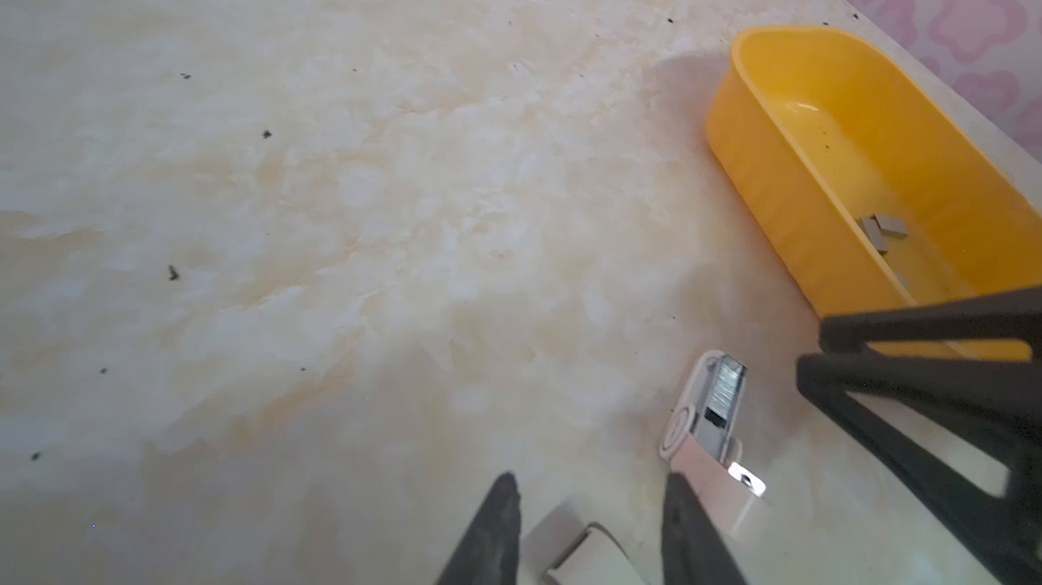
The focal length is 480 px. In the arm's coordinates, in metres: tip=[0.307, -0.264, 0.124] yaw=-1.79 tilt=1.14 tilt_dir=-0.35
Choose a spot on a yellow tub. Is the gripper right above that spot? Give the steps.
Yellow tub: pixel (835, 145)
Where the gripper would land: (499, 558)
Gap right in the image: about 0.248 m
Gap up in the image: about 0.272 m
Image right, in the arm's axes = (cos(yaw), sin(yaw)) = (cos(-1.79), sin(-1.79)) = (-0.217, -0.976)
Image up, in the arm's axes = (-sin(yaw), cos(yaw)) = (0.976, -0.217)
Move = gap right * image right + gap up * image up = 0.248 * (-0.217, -0.976) + 0.272 * (0.976, -0.217) = (0.212, -0.301) m
New position = tip + move = (0.307, -0.264) + (0.212, -0.301) = (0.519, -0.565) m
Distance to move = sqrt(0.212^2 + (-0.301)^2) = 0.368 m
Lined up (within 0.02 m)? 0.368 >= 0.02, so no
